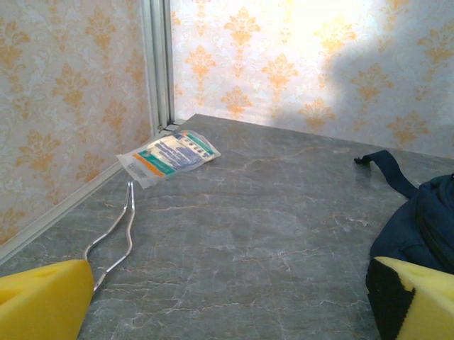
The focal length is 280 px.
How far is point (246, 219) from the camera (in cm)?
29.6
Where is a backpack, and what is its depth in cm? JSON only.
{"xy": [416, 236], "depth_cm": 21.0}
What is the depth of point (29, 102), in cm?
30.8
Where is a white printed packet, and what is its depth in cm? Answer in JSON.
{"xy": [181, 151], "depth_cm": 40.1}
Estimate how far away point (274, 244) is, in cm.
26.7
